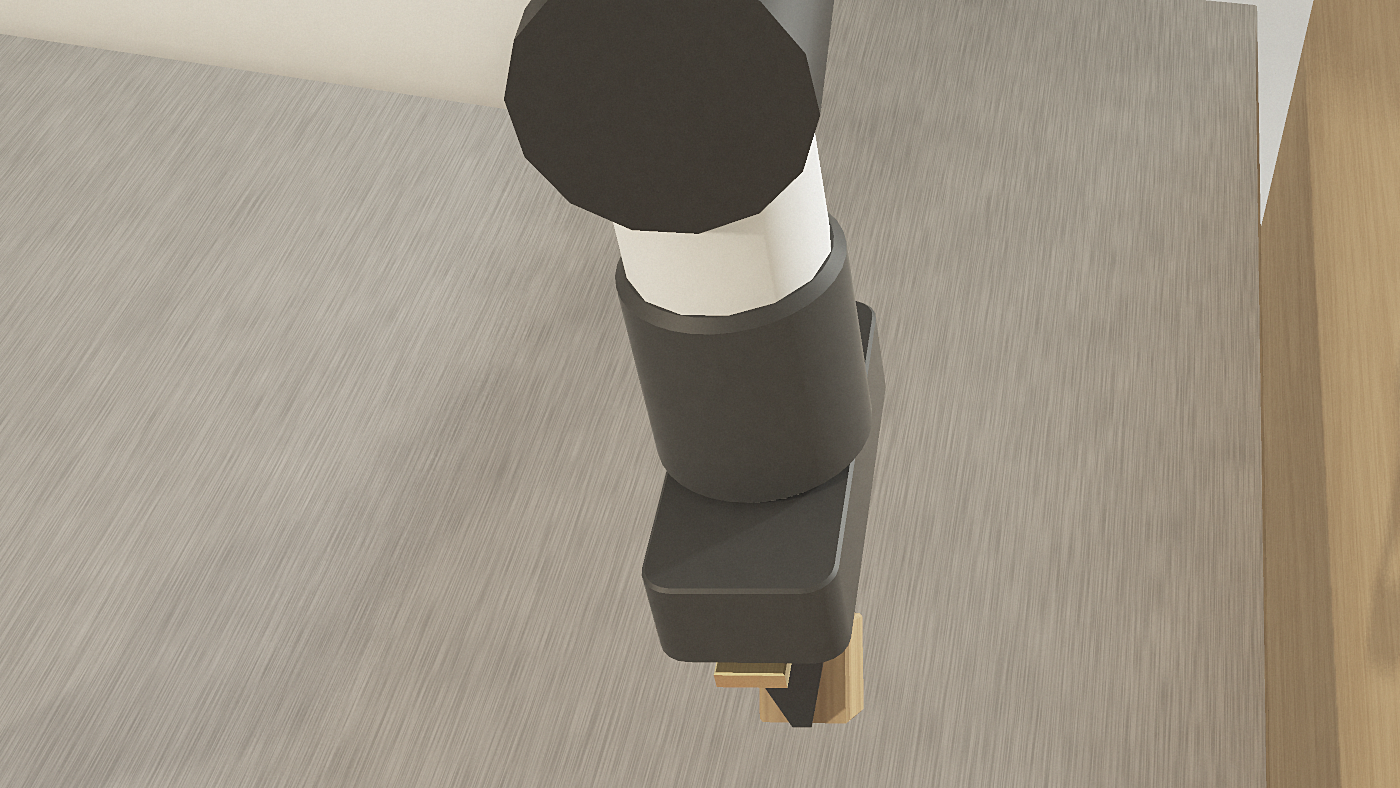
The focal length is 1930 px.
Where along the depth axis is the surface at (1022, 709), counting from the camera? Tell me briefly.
It's about 88.8 cm away.
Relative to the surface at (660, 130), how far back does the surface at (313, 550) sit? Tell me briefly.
52.6 cm, approximately.
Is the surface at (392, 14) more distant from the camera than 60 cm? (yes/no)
No.
